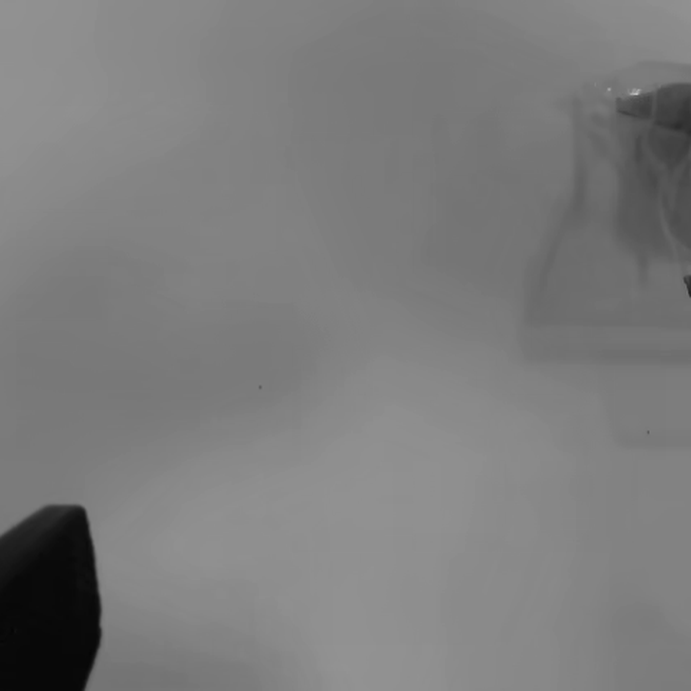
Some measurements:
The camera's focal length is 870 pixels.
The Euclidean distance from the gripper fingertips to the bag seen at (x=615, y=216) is 415mm.
